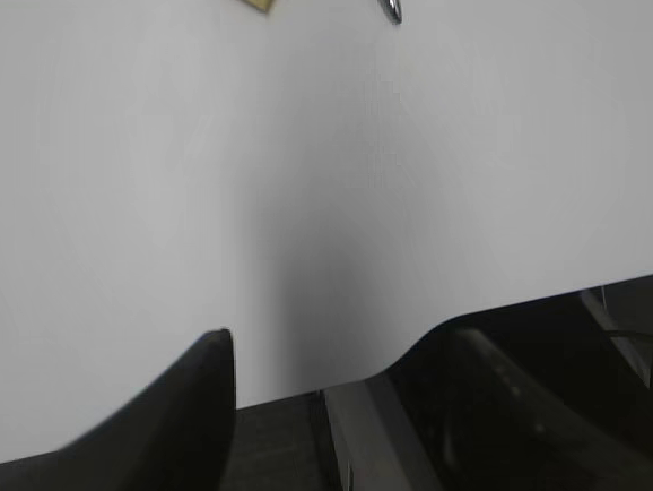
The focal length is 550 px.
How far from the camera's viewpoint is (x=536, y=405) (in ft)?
0.287

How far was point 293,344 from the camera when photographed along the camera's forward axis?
29.9cm

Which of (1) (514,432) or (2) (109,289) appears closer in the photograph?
(1) (514,432)

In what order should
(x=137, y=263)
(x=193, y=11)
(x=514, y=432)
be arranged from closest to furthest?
(x=514, y=432) → (x=193, y=11) → (x=137, y=263)

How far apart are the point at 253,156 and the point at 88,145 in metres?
0.078

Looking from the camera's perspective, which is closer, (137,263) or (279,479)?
(137,263)

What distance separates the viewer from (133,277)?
0.282 m

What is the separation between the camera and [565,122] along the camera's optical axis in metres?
0.286

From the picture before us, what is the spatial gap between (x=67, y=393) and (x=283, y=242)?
0.443 ft

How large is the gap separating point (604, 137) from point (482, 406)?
0.789ft

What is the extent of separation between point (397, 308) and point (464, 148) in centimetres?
9.1

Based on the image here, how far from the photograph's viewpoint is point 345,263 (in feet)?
0.957

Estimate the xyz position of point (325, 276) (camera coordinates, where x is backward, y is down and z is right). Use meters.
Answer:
(-0.292, 0.016, 0.000)

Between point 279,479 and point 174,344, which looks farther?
point 279,479

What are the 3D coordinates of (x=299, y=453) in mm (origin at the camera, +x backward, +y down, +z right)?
(-1124, 409, -52)

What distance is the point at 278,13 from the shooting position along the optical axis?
26.0 centimetres

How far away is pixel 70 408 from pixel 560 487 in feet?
0.926

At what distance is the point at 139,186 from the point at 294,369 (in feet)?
0.408

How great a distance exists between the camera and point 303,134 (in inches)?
10.81

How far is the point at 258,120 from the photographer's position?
271mm

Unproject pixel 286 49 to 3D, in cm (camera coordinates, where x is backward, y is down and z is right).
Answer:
(-26.4, -9.4, -1.9)

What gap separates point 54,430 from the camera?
11.65 inches

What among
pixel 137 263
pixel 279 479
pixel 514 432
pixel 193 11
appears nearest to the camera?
pixel 514 432
